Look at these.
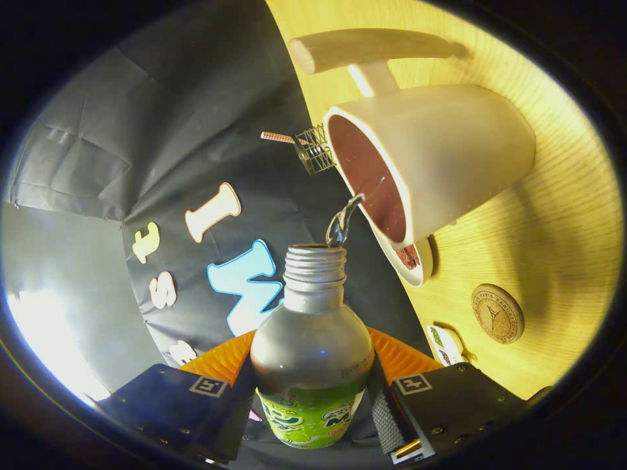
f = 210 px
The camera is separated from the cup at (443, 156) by 50mm.
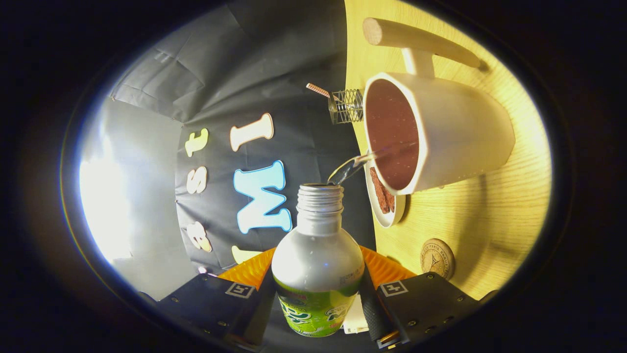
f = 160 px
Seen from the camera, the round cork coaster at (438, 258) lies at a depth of 141mm.
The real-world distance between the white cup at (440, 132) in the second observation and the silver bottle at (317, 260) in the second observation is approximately 94mm.
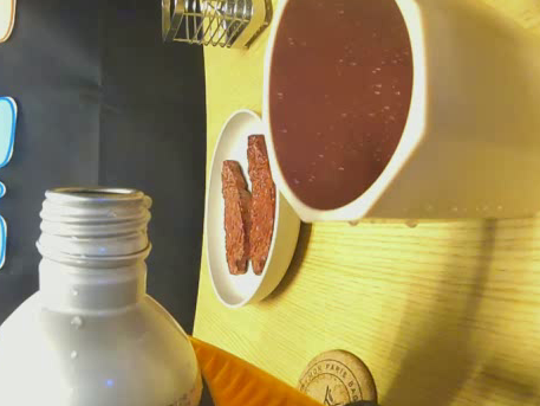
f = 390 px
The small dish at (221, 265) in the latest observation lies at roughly 373mm from the camera.
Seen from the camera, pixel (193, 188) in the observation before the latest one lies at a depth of 781mm.
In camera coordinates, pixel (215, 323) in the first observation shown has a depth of 685mm.
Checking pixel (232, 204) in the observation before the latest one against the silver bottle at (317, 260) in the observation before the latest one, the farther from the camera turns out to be pixel (232, 204) in the observation before the latest one.
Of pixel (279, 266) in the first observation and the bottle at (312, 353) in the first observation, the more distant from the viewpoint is pixel (279, 266) in the first observation.
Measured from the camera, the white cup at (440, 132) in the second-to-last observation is 39mm away.
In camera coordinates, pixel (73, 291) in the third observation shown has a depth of 85mm.
